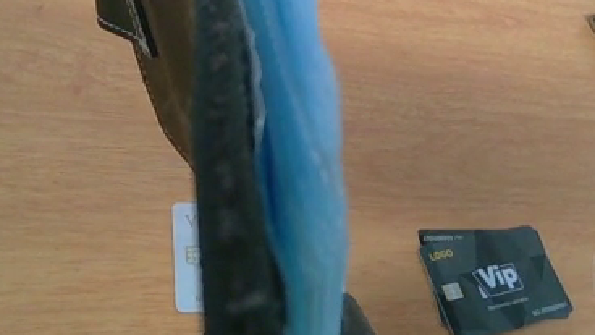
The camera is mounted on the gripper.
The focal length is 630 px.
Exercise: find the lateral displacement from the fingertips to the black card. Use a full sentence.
To be in line with the black card, the fingertips should slide 11.1 cm right.

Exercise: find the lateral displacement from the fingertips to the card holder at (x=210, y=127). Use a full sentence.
To be in line with the card holder, the fingertips should slide 0.8 cm left.

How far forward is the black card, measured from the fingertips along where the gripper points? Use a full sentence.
For the fingertips to be even with the black card, the arm must advance 20.1 cm.

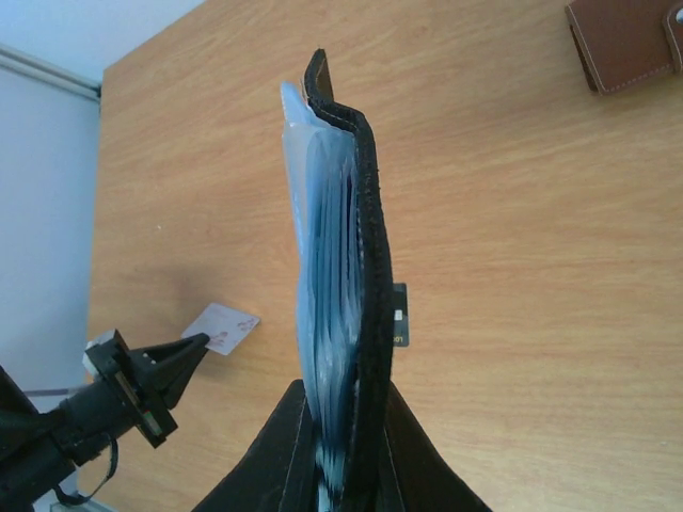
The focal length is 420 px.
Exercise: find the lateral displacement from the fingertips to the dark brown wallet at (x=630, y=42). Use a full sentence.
To be in line with the dark brown wallet at (x=630, y=42), the fingertips should slide 18.3 cm right.

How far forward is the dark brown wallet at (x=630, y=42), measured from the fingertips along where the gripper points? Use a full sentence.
For the fingertips to be even with the dark brown wallet at (x=630, y=42), the arm must advance 22.7 cm.

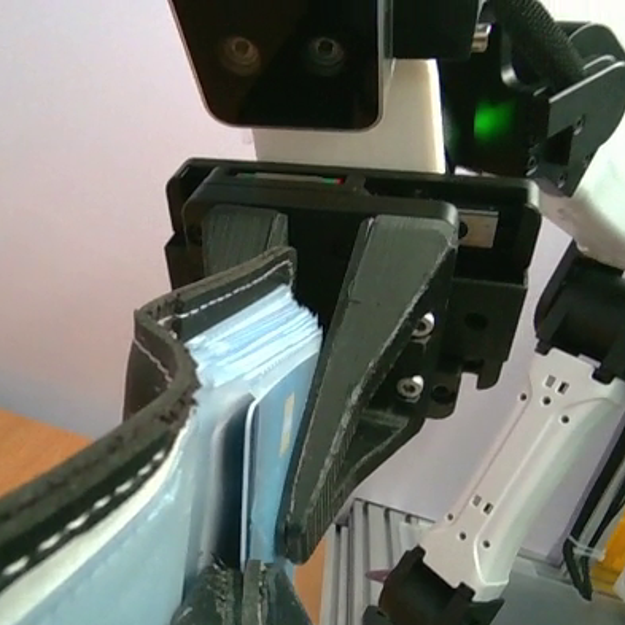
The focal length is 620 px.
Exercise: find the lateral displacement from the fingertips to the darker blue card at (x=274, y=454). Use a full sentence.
To be in line with the darker blue card at (x=274, y=454), the fingertips should slide 0.6 cm right.

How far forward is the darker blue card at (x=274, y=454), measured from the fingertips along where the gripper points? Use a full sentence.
For the fingertips to be even with the darker blue card at (x=274, y=454), the arm must advance 2.4 cm.

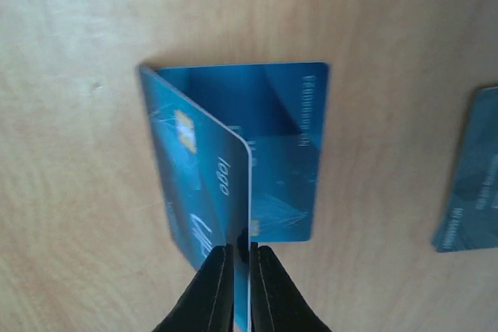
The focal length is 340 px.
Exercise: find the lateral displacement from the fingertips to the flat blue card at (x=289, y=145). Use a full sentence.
To be in line with the flat blue card at (x=289, y=145), the fingertips should slide 1.7 cm right.

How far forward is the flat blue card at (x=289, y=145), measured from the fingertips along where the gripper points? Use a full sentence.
For the fingertips to be even with the flat blue card at (x=289, y=145), the arm must advance 3.6 cm.

